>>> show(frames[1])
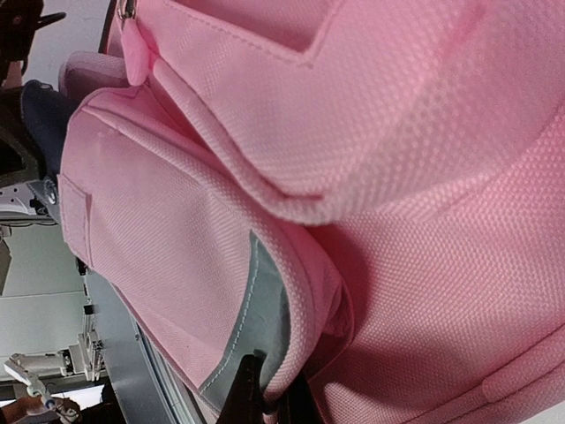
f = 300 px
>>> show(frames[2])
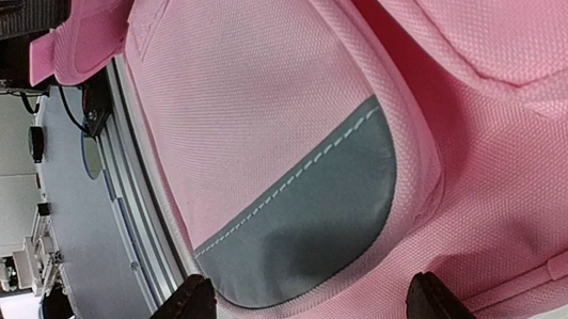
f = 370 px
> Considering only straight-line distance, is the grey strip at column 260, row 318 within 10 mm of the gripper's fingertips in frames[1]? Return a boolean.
False
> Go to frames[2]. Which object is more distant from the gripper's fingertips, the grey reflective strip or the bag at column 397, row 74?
The bag
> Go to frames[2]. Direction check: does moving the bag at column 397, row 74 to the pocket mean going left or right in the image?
Left
